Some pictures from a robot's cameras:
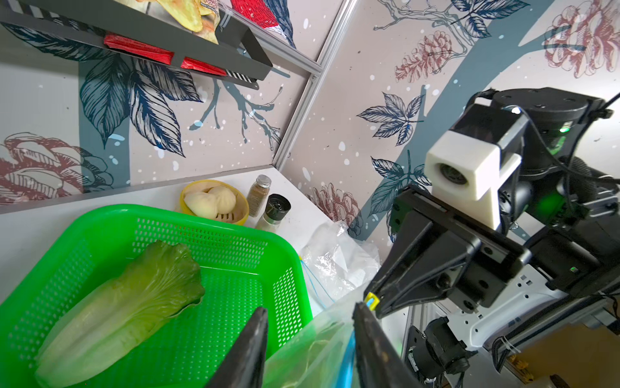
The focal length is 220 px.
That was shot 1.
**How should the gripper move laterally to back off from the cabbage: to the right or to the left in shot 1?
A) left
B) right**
B

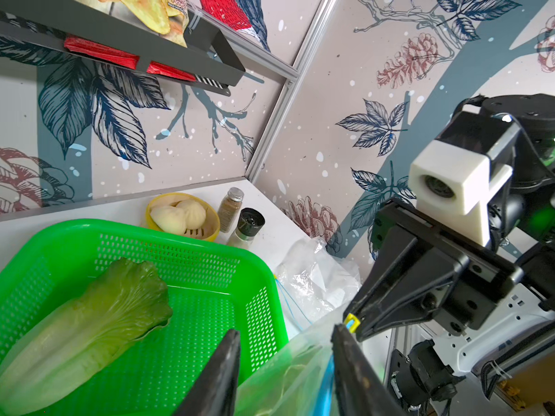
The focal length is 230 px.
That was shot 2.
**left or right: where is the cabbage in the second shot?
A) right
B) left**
B

